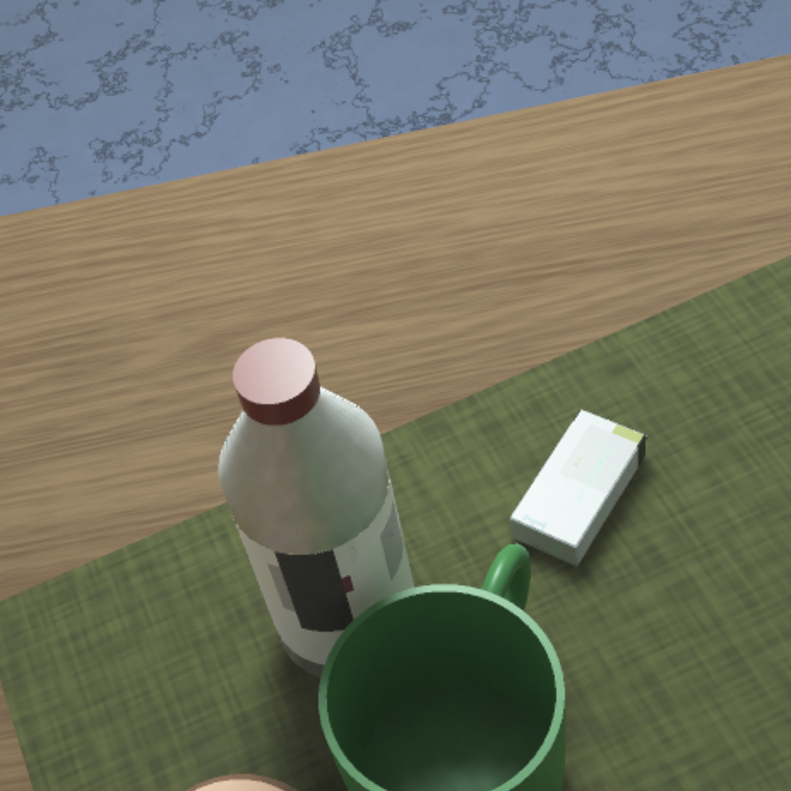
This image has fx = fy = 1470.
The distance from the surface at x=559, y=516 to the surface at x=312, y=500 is 163 millimetres.
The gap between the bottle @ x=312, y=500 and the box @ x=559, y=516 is 52 millimetres.
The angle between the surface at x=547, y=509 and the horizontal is 0 deg.
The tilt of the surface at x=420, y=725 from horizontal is 0 deg.
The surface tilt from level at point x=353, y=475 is 62 deg.
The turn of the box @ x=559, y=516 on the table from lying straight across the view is 58 deg.
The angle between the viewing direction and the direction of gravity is 38 deg.
